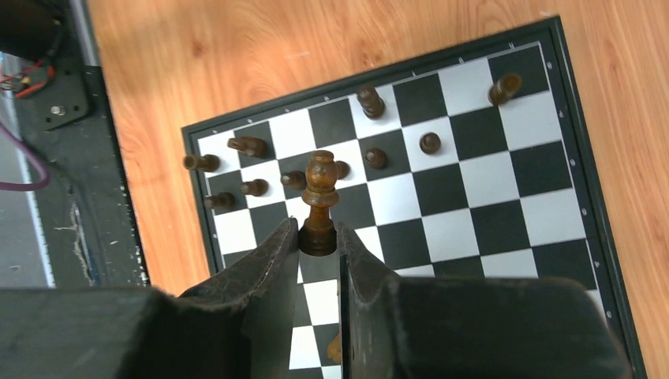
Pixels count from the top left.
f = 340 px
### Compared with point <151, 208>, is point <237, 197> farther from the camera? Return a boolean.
False

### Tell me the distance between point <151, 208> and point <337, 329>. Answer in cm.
About 22.3 centimeters.

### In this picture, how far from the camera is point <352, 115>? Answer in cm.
Looks like 27.3 centimeters.

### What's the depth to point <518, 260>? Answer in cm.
I'd estimate 24.6 centimeters.

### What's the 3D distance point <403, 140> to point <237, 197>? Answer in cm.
The distance is about 15.1 centimeters.

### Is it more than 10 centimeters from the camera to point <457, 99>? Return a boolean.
True

